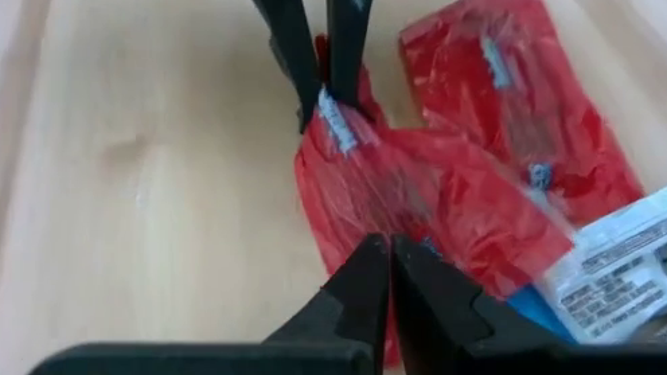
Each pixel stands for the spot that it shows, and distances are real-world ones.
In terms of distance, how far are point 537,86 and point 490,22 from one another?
0.036m

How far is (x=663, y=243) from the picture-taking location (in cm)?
11.8

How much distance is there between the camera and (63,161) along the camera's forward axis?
135 millimetres

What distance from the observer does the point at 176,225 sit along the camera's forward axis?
4.99 inches

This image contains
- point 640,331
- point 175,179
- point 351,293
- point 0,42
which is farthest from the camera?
point 0,42

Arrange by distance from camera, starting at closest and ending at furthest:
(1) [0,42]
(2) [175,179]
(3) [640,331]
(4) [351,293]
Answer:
(4) [351,293] < (3) [640,331] < (2) [175,179] < (1) [0,42]

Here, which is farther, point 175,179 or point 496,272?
point 175,179

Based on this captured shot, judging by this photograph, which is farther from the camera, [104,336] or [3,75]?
[3,75]

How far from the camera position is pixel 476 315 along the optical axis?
0.065 m

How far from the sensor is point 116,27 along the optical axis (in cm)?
16.5

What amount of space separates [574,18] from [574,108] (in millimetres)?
63

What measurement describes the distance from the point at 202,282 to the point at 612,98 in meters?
0.159

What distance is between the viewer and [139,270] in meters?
0.120

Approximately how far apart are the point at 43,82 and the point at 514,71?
16.4 centimetres

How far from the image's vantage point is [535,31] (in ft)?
0.554

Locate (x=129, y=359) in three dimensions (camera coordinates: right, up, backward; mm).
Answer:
(-16, -14, -36)

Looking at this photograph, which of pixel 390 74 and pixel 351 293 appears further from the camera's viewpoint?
pixel 390 74

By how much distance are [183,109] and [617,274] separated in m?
0.140

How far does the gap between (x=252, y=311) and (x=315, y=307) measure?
0.052 metres

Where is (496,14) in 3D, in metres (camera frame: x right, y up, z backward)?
(0.067, 0.071, -0.173)

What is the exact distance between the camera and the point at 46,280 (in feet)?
0.384

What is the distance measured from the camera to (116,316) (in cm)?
11.3

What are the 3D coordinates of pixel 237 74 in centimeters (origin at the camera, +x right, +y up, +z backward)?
(-3.4, 4.1, -15.7)
